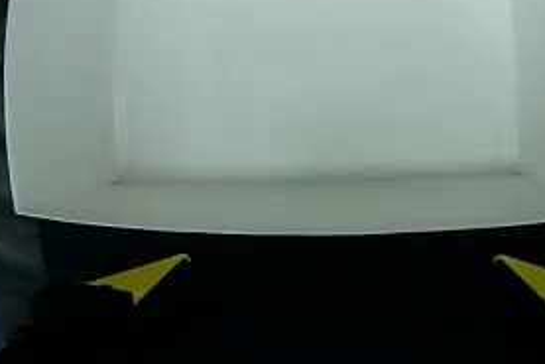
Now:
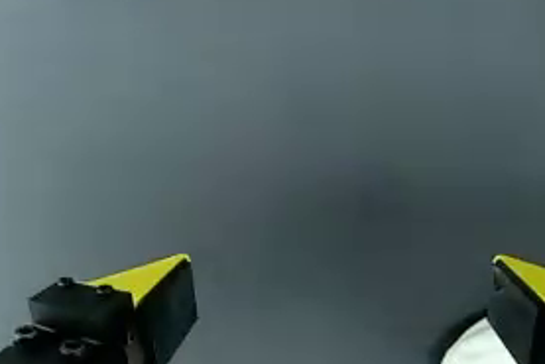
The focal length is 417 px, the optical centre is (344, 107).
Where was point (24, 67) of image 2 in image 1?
hidden
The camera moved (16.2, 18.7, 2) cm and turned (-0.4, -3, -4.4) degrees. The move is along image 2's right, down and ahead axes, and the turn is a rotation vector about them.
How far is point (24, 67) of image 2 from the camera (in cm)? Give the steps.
In image 1: hidden, so can't triangulate
Estimated depth ≈ 33.6 cm
